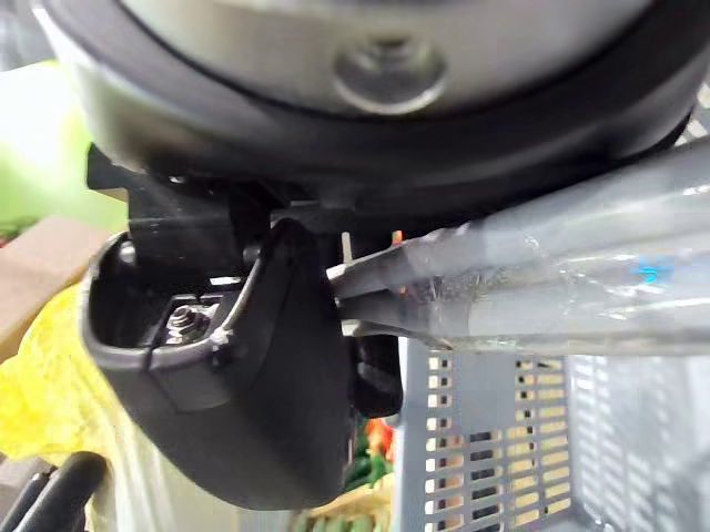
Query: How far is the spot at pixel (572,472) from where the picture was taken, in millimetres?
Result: 303
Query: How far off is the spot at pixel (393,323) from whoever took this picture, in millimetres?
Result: 79
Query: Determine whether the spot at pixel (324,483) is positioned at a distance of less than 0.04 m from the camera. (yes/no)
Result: No.
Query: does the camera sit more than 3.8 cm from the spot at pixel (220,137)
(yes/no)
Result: Yes.
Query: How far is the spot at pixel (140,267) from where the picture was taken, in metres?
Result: 0.062
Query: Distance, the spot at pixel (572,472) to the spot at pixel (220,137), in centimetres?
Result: 38.8
